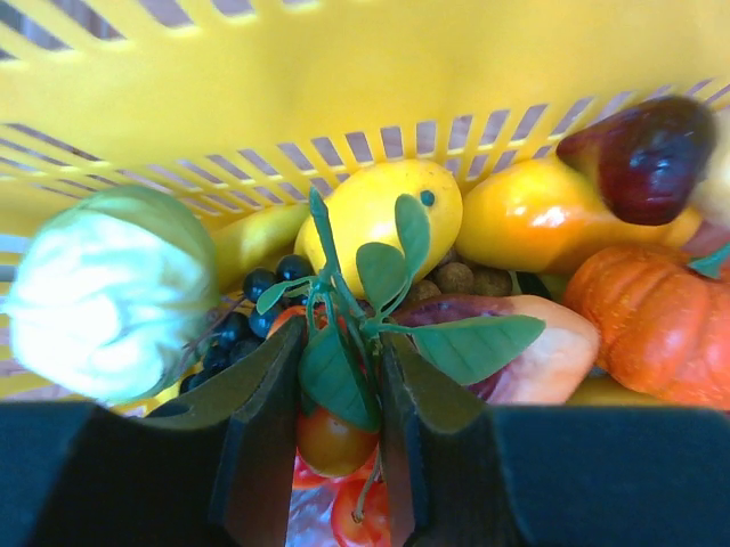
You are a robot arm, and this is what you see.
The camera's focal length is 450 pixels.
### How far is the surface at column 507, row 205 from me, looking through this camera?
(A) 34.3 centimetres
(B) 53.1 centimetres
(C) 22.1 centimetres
(C)

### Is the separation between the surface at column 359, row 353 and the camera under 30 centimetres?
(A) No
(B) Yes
(B)

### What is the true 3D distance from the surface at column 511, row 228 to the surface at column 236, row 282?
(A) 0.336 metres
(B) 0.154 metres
(B)

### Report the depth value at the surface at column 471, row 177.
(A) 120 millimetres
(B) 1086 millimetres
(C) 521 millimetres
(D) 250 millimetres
(D)

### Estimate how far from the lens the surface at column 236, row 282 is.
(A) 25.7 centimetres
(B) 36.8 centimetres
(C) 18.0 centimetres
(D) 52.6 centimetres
(A)

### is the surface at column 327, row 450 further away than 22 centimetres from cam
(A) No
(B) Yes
(A)

